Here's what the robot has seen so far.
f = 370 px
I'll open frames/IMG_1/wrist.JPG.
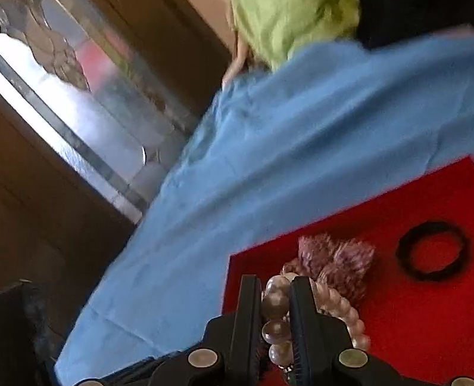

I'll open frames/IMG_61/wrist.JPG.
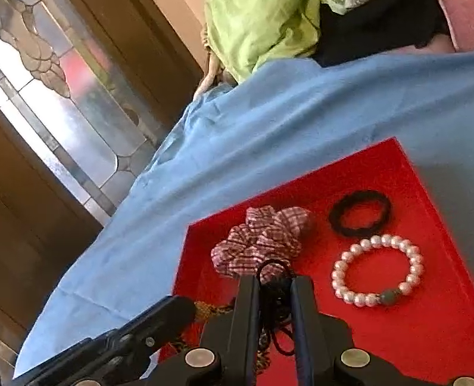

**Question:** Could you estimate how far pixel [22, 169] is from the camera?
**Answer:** 86.5 centimetres.

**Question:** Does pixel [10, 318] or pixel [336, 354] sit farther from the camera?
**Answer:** Pixel [10, 318].

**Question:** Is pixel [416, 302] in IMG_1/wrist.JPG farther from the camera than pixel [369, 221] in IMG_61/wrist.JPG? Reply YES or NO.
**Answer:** NO.

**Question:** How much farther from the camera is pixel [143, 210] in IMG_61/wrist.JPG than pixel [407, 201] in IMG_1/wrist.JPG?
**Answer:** 27.9 centimetres.

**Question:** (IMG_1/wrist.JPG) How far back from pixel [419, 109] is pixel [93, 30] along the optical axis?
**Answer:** 53.5 centimetres.

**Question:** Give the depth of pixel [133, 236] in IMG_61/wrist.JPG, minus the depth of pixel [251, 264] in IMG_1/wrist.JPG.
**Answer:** 17.9 centimetres.

